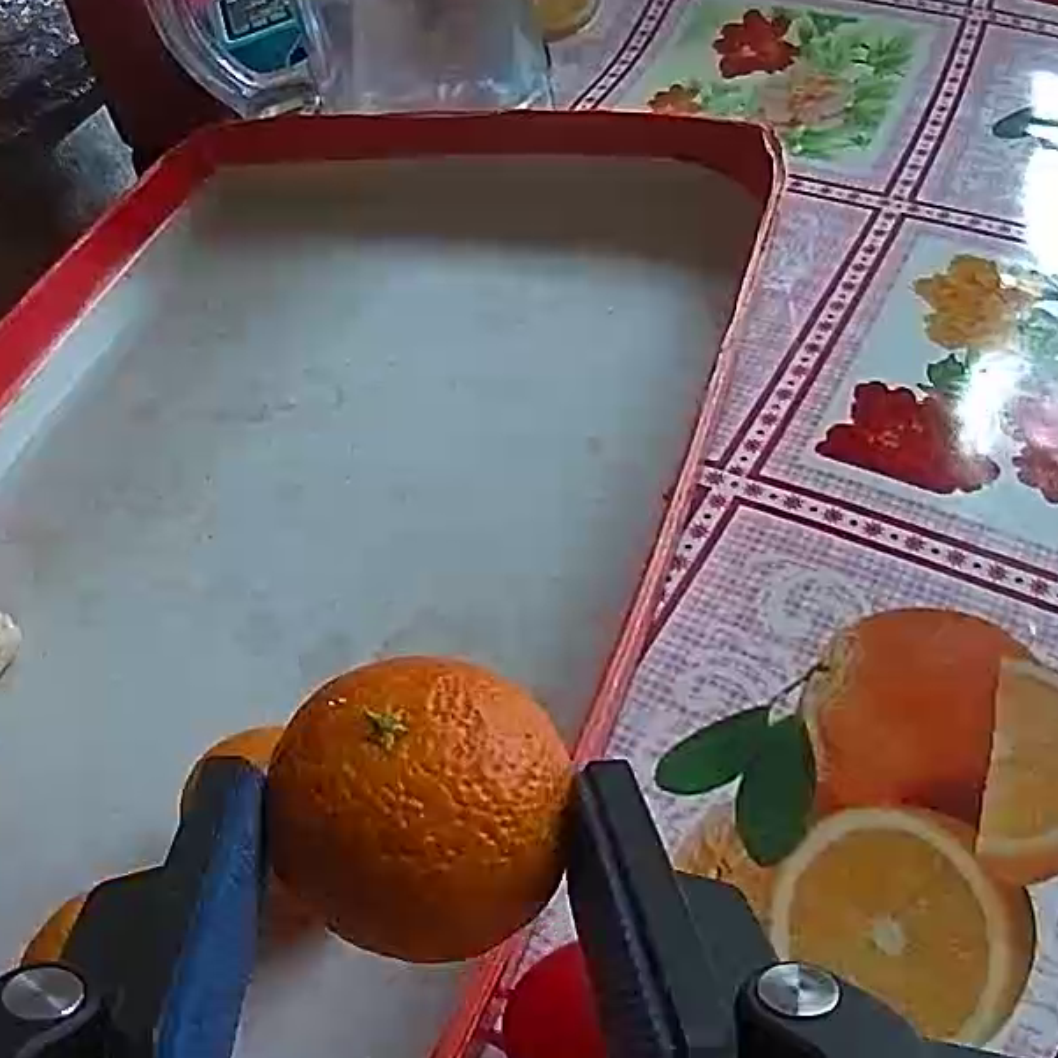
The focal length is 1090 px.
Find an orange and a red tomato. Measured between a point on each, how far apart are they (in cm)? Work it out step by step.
Orange: at (415, 793), depth ≈ 10.9 cm
Red tomato: at (552, 1039), depth ≈ 13.9 cm
Difference across the image ≈ 4.9 cm
Depth difference = 13.9 − 10.9 = 3.0 cm
Straight-line distance = √(difference across the image² + depth difference²) = √(4.9² + 3.0²) = 5.7 cm
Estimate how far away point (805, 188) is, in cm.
30.3
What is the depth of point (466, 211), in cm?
32.6
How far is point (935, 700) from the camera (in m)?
0.183
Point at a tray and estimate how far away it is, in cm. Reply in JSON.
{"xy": [366, 389], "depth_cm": 28.4}
